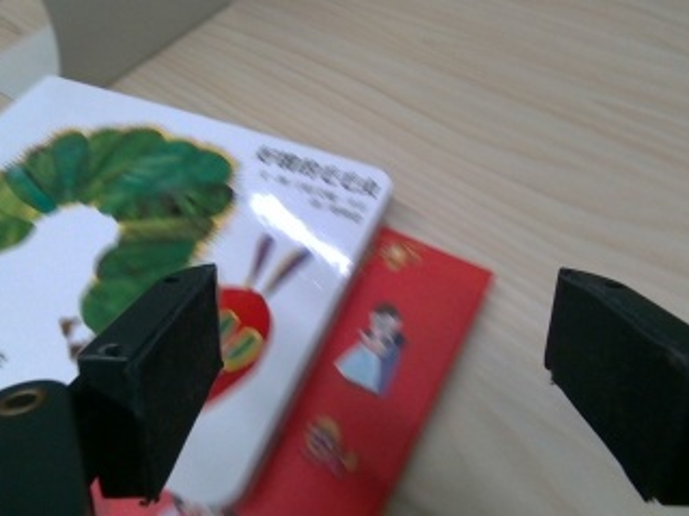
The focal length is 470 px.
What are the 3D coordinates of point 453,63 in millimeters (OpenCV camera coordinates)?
(58, -104, 251)

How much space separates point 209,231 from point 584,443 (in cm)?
14.1

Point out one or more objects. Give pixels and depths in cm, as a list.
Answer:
- red picture book (388, 355): 15.1 cm
- green caterpillar (145, 256): 16.1 cm

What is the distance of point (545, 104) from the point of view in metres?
0.23

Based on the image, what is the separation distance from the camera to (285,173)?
180 millimetres

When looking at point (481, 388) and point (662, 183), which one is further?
point (662, 183)

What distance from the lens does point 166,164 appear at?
0.607 ft

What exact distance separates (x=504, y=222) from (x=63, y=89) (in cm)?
20.8

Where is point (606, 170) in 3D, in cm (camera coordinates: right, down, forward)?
(11.3, -3.8, 20.4)

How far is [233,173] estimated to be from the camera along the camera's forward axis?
0.18 m

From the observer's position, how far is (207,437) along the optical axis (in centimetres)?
13.0

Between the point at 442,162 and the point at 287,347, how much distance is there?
11.6 centimetres

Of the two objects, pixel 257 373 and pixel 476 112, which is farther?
pixel 476 112

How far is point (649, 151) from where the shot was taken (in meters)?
0.21

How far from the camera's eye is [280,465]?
0.14m

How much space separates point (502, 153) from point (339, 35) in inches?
4.94

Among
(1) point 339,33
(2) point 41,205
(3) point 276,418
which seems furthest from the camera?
(1) point 339,33

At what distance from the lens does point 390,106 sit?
0.23 metres
